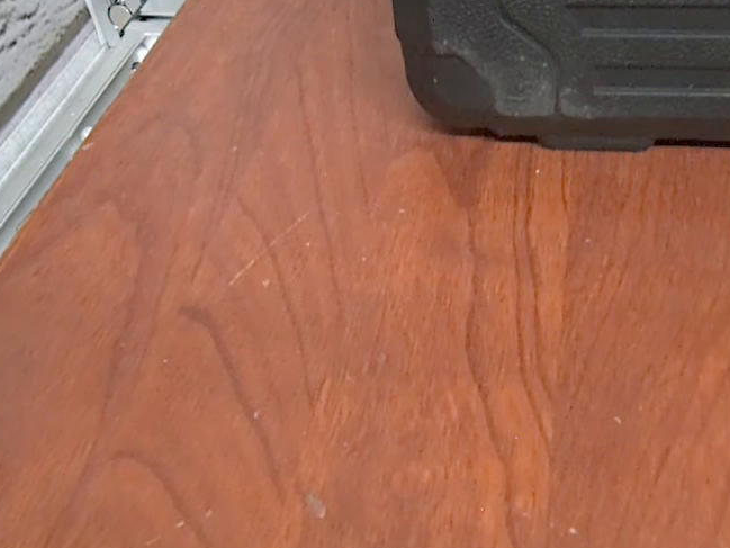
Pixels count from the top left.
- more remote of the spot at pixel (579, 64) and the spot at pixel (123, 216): spot at pixel (123, 216)
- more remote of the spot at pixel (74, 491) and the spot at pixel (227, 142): spot at pixel (227, 142)
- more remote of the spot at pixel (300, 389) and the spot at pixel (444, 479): spot at pixel (300, 389)
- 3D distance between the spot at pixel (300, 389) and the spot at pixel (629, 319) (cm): 9.8
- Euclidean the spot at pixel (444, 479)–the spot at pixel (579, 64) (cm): 13.4
